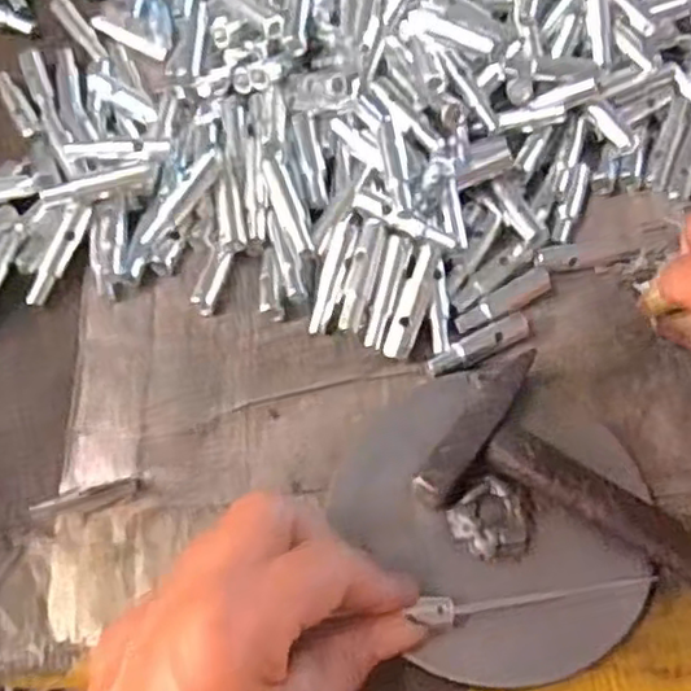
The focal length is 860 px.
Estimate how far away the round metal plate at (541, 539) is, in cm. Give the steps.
Opposite edges: (328, 497), (648, 497)
Physical size ~ 12.9 cm
Size in pixels = 648 - 328 = 320 px
Depth = focal length * physical size / size in pixels = 860 * 12.9 / 320 = 34.7 cm
